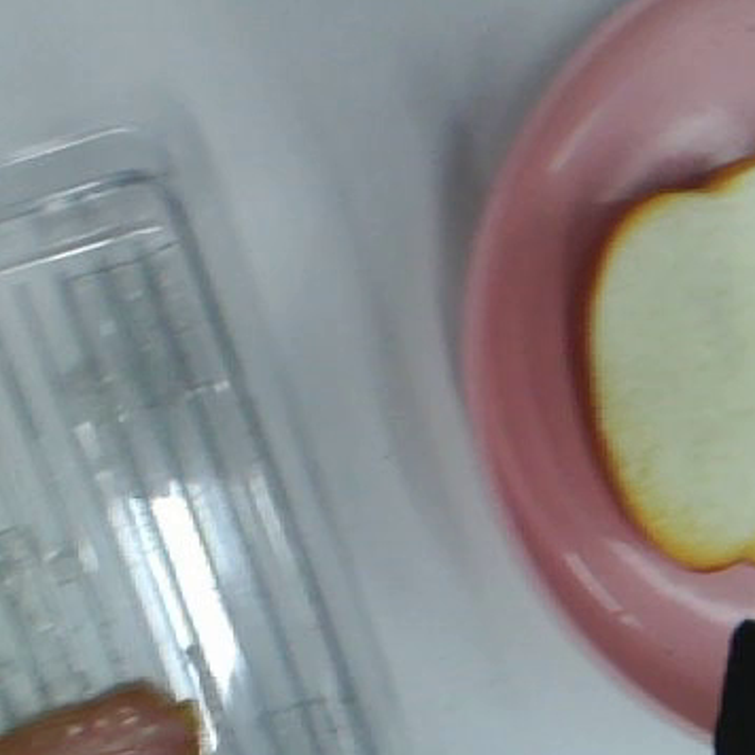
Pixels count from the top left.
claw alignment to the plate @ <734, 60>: 112 mm to the right, 64 mm up
